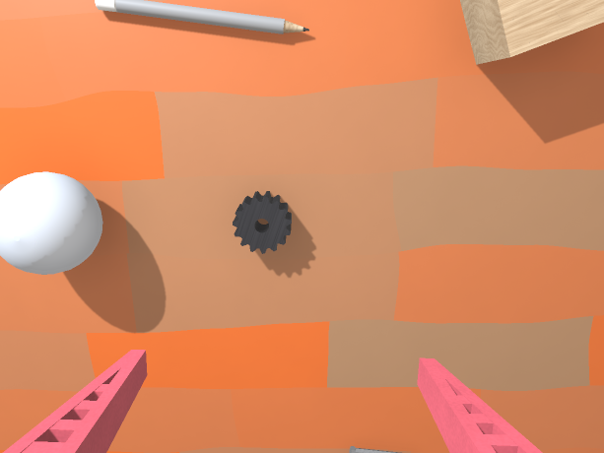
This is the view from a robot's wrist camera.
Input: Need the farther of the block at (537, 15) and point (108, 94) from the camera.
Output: Point (108, 94)
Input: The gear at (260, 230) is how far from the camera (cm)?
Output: 30 centimeters
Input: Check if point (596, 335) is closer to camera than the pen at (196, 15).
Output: No
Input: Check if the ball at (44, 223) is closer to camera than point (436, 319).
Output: Yes
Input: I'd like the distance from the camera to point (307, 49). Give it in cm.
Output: 28 centimeters
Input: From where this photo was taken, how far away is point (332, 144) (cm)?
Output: 30 centimeters
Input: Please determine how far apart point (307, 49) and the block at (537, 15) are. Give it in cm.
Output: 13 centimeters
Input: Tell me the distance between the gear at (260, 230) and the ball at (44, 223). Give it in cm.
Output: 13 centimeters
